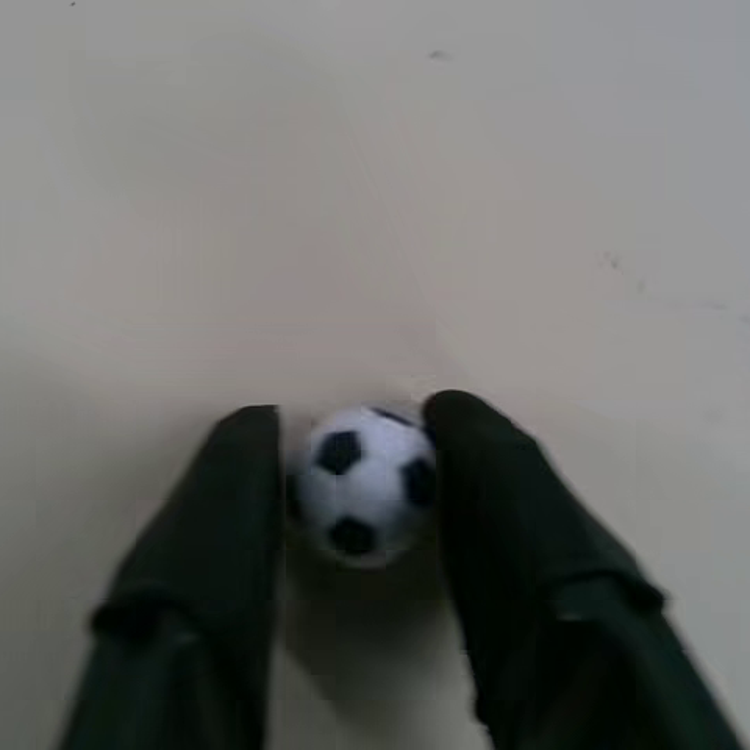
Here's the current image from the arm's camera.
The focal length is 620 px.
Guess how far the soccer ball is from the lens.
(A) 1.0 inches (B) 3.1 inches (C) 5.6 inches (D) 1.7 inches

(B)

How wide must the gripper open to fit around the soccer ball? (in inches)

0.7 inches.

